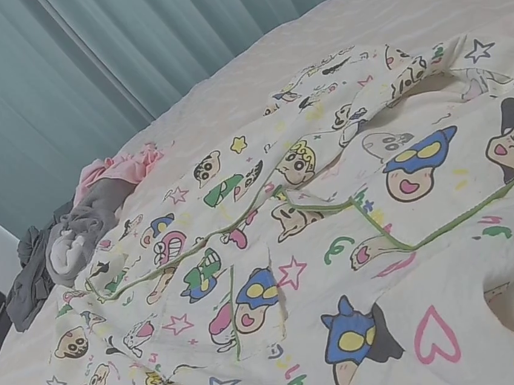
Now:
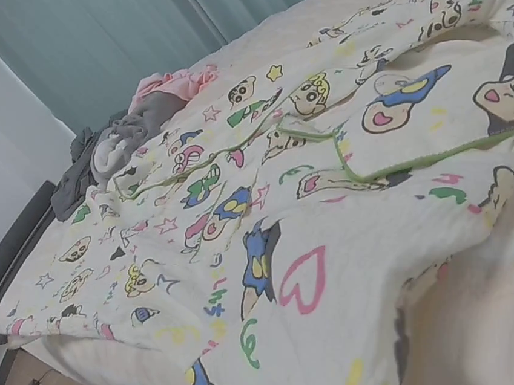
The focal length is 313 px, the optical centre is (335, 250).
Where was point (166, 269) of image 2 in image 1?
[212, 372]
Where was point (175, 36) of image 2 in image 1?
[101, 119]
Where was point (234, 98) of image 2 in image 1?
[200, 175]
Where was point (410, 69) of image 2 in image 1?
[388, 125]
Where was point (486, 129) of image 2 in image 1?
[502, 179]
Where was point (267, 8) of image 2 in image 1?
[188, 77]
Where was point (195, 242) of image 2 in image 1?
[229, 336]
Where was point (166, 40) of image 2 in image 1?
[93, 124]
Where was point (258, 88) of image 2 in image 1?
[225, 162]
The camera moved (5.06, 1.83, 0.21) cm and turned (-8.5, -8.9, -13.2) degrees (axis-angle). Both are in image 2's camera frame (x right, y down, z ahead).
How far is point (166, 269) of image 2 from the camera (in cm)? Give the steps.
Same point in image 1: (212, 372)
Lens distortion: too large to triangulate
Depth ~ 19.2 cm
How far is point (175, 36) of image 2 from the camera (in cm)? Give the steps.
Same point in image 1: (101, 119)
Lens distortion: too large to triangulate
Depth ~ 140.0 cm
